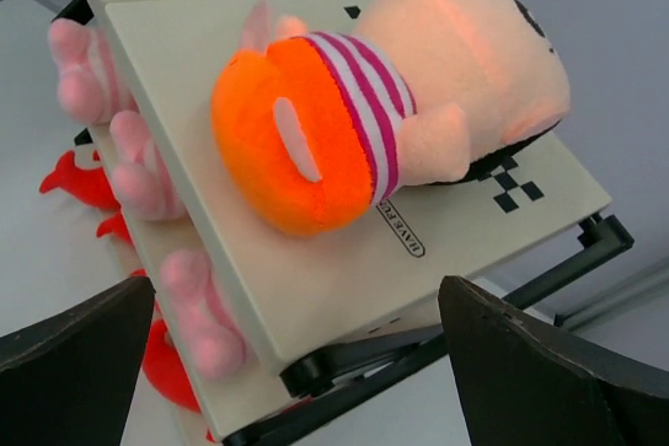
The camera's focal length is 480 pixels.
Advising a photographer using on-camera flash on two matching objects: which risks being underexposed, the doll near 445,76 or the pink plush near 218,350? Answer: the pink plush
If the arm picks up the doll near 445,76 and sets it down on the pink plush near 218,350, is its sideways motion in the image leftward? Answer: yes
To narrow the gap between the doll near 445,76 and the pink plush near 218,350 by nudging only the pink plush near 218,350, which side of the pink plush near 218,350 do you touch, right or left, in the camera's view? Answer: left
If you set aside whichever of the doll near 445,76 and the pink plush near 218,350 is farther from the camera, is the pink plush near 218,350 what remains? Answer: no
